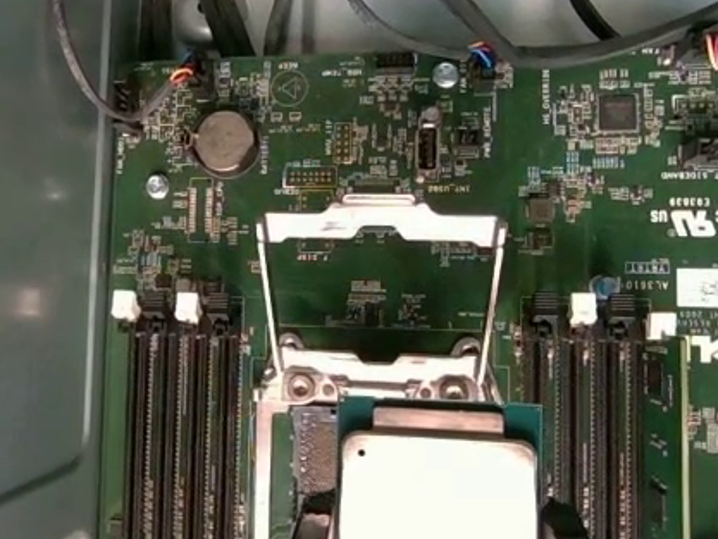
<question>Work out how far the spot at pixel 78,88 is from the cpu cover at pixel 384,221.
a. 7.7 inches
b. 4.3 inches
c. 2.4 inches
d. 13.8 inches</question>
<answer>b.</answer>
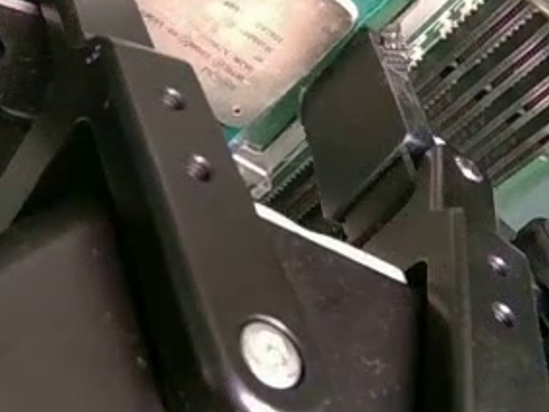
<question>Work out how far the spot at pixel 464,343 is from the cpu at pixel 242,12.
a. 2.0 inches
b. 3.2 inches
c. 5.2 inches
d. 1.2 inches</question>
<answer>b.</answer>
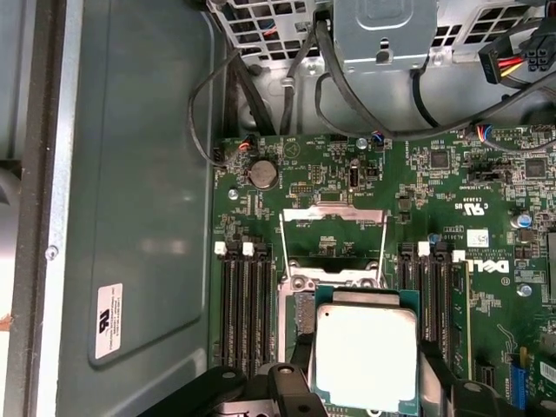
<question>Work out how far the cpu cover at pixel 334,213 is from the spot at pixel 402,142.
a. 4.9 inches
b. 1.5 inches
c. 2.7 inches</question>
<answer>c.</answer>
